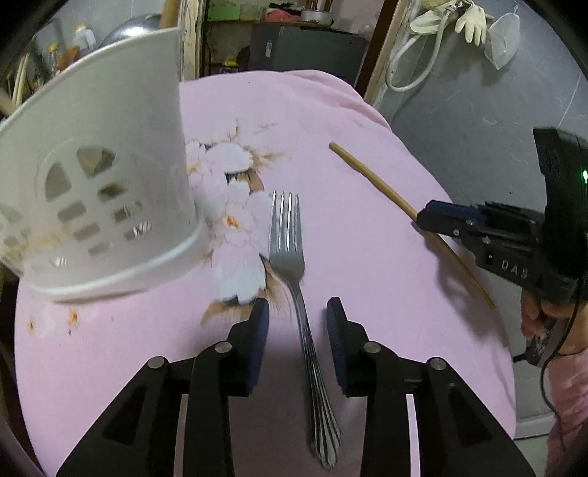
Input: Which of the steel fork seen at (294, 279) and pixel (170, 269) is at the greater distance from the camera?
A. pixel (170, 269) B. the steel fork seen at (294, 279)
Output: B. the steel fork seen at (294, 279)
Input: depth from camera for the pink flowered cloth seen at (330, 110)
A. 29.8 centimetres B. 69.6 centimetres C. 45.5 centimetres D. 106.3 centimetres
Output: A. 29.8 centimetres
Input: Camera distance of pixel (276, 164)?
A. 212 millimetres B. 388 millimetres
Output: A. 212 millimetres
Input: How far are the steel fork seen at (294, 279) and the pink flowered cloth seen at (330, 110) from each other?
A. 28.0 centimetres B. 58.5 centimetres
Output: A. 28.0 centimetres
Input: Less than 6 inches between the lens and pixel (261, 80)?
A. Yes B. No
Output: B. No
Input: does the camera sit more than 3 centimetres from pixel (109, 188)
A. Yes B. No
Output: A. Yes
